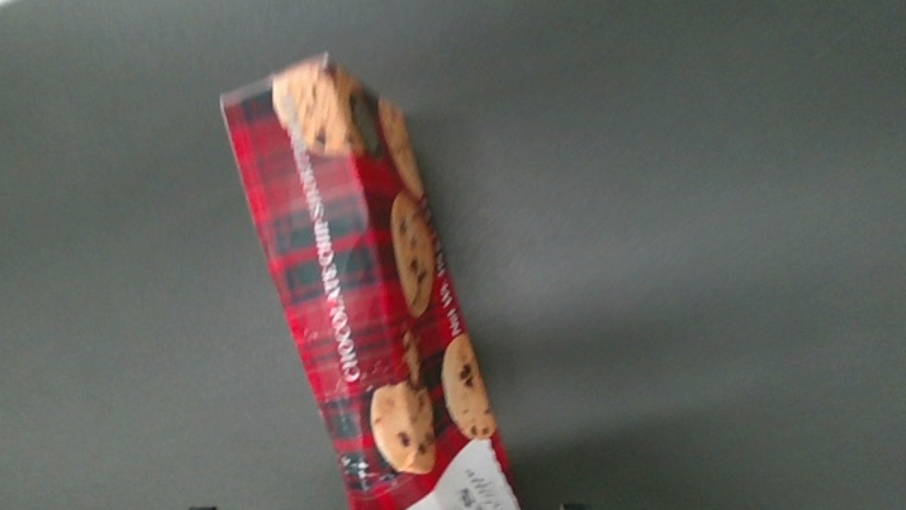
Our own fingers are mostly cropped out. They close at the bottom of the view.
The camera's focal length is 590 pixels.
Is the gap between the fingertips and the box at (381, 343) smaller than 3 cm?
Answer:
No.
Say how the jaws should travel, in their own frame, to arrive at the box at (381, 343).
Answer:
Left by 0.2 cm, up by 4.2 cm, forward by 2.3 cm.
